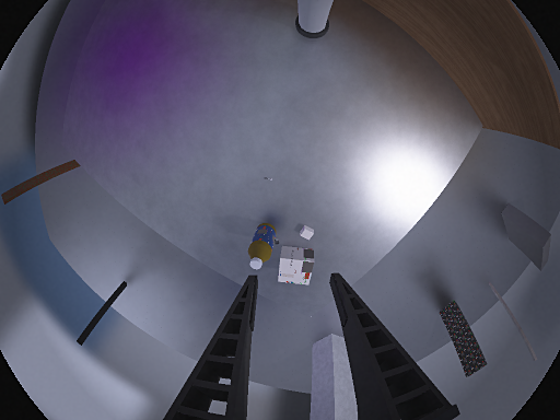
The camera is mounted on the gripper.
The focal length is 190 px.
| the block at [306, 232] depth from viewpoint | 23.2 inches |
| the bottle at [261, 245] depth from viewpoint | 20.2 inches |
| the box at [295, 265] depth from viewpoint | 23.5 inches |
